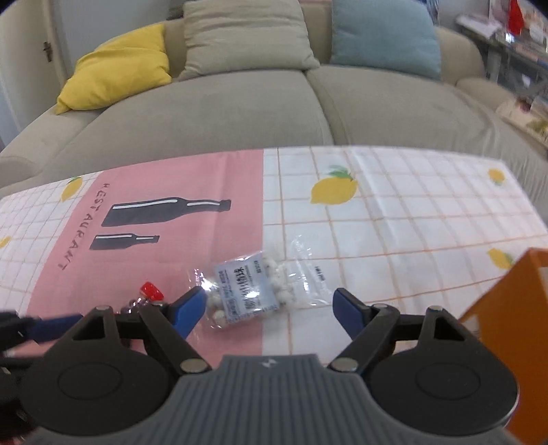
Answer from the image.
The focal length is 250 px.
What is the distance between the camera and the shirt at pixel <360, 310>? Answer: I don't see the shirt anywhere in the frame.
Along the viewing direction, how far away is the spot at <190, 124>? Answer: 46 cm or so.
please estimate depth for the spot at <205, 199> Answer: Depth: 30 cm.
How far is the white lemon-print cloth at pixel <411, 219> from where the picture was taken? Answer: The depth is 26 cm.
